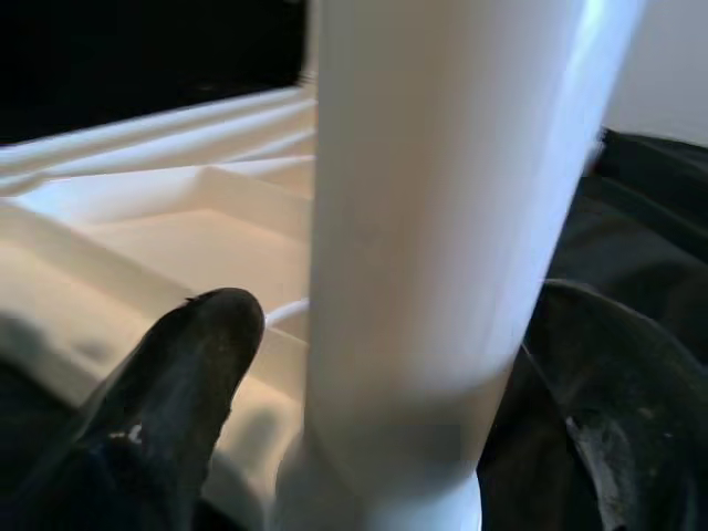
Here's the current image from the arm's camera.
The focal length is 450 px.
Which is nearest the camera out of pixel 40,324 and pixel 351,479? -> pixel 351,479
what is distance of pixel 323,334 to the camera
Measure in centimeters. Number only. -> 7.2
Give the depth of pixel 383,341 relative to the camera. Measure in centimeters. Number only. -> 6.6
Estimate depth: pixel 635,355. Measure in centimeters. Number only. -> 6.5
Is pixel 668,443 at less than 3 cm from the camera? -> No.
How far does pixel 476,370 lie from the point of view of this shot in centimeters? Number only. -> 6.6
